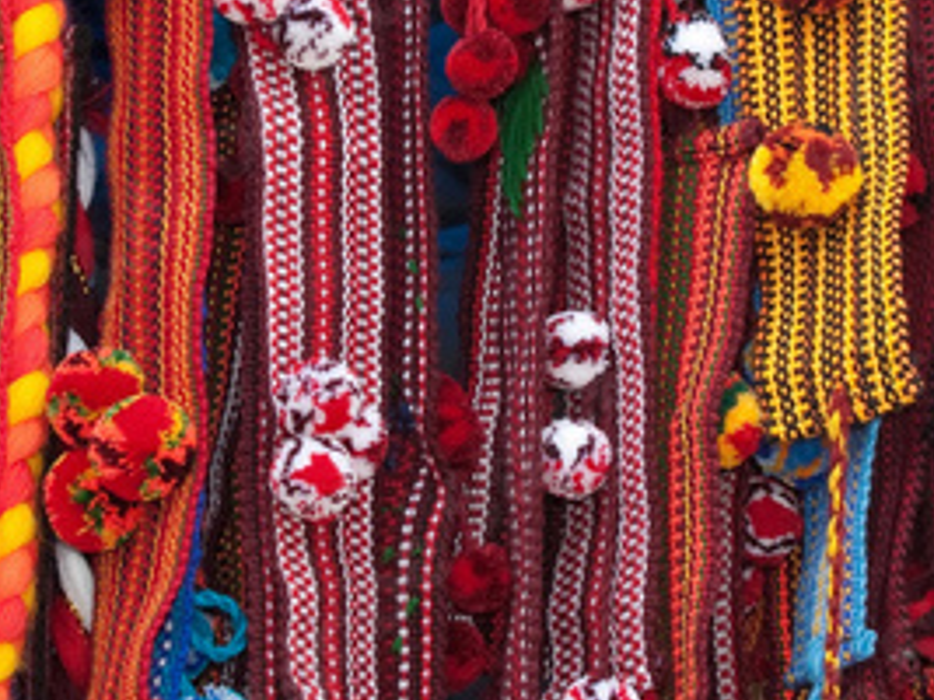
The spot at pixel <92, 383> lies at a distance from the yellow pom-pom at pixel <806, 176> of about 11.4 inches.
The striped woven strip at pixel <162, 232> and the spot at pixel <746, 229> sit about 9.2 inches from each other.
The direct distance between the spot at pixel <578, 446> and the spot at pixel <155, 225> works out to 7.3 inches.
